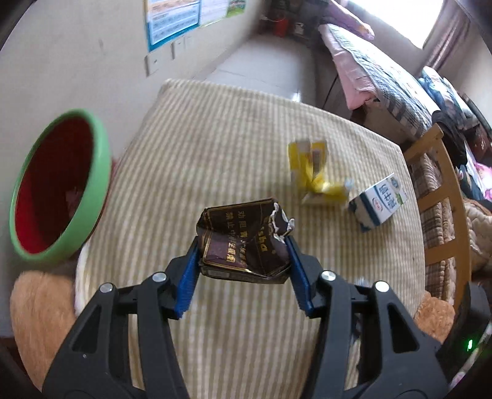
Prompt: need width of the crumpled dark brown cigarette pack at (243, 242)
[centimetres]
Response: 4.9cm.

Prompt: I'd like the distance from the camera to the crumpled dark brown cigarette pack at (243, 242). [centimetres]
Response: 10.3cm.

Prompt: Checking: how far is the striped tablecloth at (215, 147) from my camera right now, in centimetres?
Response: 24.5cm.

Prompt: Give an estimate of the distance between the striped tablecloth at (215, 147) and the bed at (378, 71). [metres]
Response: 0.803m.

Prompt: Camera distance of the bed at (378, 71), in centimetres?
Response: 51.9cm.

